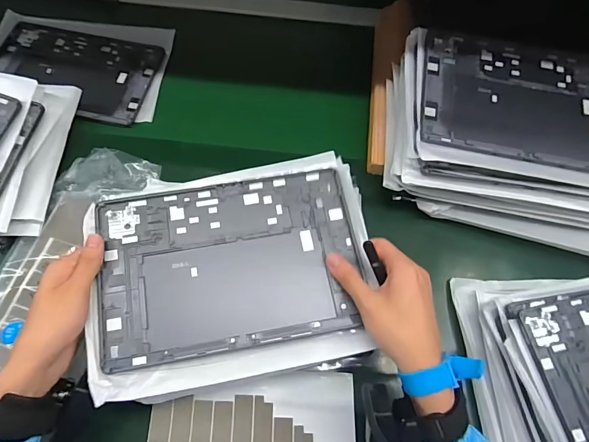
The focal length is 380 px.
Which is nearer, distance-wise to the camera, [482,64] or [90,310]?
[90,310]

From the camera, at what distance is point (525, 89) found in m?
0.500

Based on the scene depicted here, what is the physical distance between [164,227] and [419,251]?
345 millimetres

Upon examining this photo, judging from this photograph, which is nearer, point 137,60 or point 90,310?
point 90,310

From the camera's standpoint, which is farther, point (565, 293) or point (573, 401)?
point (565, 293)

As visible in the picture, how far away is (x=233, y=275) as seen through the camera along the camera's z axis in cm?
37.7

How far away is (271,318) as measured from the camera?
1.205 feet

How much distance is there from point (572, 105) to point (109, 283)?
1.893ft

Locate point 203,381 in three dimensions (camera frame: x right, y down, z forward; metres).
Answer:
(-0.082, 0.144, 0.339)

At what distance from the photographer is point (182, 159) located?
1.705ft

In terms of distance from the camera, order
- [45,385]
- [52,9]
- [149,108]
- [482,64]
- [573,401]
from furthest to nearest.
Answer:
[52,9]
[149,108]
[482,64]
[573,401]
[45,385]

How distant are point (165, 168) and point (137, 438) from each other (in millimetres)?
327

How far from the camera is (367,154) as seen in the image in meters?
0.567

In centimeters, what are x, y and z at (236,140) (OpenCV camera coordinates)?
(-9.3, -12.9, 61.0)

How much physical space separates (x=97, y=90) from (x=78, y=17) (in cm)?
21.4

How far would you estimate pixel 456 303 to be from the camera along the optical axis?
483mm

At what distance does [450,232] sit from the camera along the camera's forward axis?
0.542 m

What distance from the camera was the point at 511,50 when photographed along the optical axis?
51.6 centimetres

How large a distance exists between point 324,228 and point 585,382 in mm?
309

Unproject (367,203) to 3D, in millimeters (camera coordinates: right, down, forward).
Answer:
(102, -25, 552)

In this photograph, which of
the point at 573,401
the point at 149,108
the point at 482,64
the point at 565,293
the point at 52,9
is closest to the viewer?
the point at 573,401

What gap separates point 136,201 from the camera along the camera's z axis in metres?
0.391

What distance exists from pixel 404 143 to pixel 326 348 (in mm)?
263
